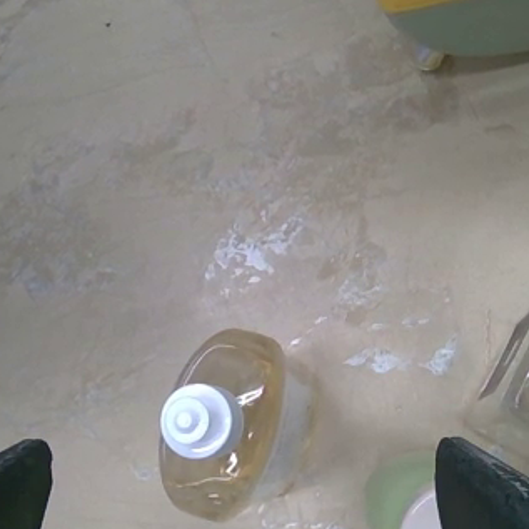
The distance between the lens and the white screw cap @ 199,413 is 9.8 inches.
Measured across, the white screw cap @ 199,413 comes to 1.3 inches.
